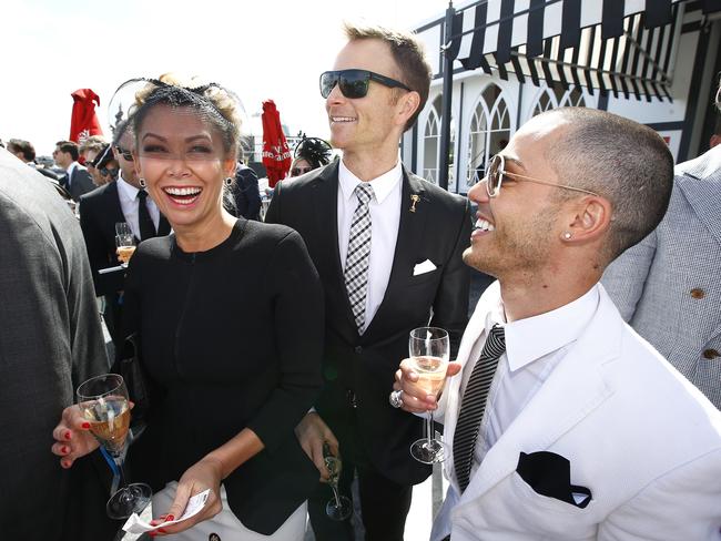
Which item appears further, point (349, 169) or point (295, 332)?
point (349, 169)

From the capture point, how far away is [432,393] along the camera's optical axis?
165 cm

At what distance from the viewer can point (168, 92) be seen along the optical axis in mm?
1591

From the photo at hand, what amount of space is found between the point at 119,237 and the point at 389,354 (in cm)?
275

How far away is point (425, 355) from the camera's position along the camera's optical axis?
5.69 feet

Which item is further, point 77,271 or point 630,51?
point 630,51

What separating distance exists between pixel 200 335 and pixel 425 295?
117cm

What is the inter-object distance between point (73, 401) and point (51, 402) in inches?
4.9

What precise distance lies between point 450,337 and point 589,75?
8.12m

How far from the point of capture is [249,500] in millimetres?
1551

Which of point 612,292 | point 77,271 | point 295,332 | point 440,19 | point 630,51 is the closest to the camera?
point 77,271

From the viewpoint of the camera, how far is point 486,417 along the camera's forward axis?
151 centimetres

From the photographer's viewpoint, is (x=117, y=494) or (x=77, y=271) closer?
(x=77, y=271)

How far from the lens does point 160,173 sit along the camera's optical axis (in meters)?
1.58

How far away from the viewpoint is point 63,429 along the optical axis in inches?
45.3

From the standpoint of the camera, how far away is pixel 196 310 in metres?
1.57

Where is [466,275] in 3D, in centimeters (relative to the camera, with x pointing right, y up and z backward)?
(62, -3, -228)

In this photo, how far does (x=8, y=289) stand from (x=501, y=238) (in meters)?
1.55

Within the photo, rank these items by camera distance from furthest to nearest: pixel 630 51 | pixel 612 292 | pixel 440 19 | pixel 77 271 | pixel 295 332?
pixel 440 19 → pixel 630 51 → pixel 612 292 → pixel 295 332 → pixel 77 271

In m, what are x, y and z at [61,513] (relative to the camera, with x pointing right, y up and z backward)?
(-0.93, -0.76, -1.22)

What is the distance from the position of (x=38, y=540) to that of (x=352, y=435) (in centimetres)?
141

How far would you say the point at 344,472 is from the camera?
2379mm

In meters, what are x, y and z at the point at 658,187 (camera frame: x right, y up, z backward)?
(1.10, 0.31, -1.44)
